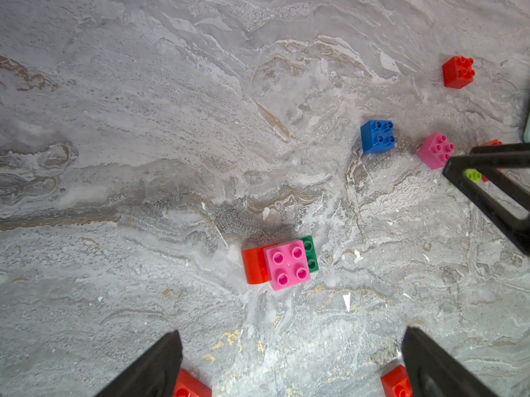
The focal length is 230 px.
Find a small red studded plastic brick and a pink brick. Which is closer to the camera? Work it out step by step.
Small red studded plastic brick: at (459, 71), depth ≈ 31.4 cm
Pink brick: at (285, 256), depth ≈ 18.5 cm
Depths: 18.5 < 31.4
Closer: pink brick
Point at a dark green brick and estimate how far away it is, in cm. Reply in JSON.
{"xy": [313, 253], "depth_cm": 21.2}
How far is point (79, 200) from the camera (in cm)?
19.5
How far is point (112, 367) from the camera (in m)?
0.191
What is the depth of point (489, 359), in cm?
31.4
